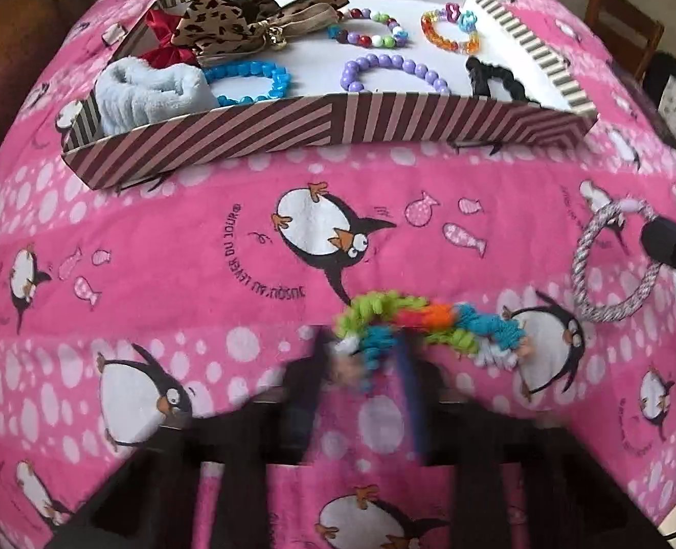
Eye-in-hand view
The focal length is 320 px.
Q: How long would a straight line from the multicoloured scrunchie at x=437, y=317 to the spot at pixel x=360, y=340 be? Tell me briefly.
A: The multicoloured scrunchie at x=437, y=317 and the spot at pixel x=360, y=340 are 3.2 centimeters apart.
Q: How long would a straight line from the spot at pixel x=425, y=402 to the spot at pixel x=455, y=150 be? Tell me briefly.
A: The spot at pixel x=425, y=402 and the spot at pixel x=455, y=150 are 13.9 centimeters apart.
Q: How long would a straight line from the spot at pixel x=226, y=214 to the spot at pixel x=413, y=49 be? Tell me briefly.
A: The spot at pixel x=226, y=214 and the spot at pixel x=413, y=49 are 18.7 centimeters apart.
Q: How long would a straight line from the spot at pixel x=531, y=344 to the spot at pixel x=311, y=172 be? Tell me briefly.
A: The spot at pixel x=531, y=344 and the spot at pixel x=311, y=172 are 13.4 centimeters apart.
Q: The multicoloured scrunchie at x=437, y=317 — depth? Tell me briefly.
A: Measured from the camera, the multicoloured scrunchie at x=437, y=317 is 12.1 centimeters away.
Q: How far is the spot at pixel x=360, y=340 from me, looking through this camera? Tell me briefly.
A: The depth of the spot at pixel x=360, y=340 is 12.0 centimeters.
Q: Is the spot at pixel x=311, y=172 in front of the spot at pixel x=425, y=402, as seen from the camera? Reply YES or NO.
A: NO
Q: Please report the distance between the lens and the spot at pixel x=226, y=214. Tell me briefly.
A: The spot at pixel x=226, y=214 appears at a camera distance of 13.8 centimeters.
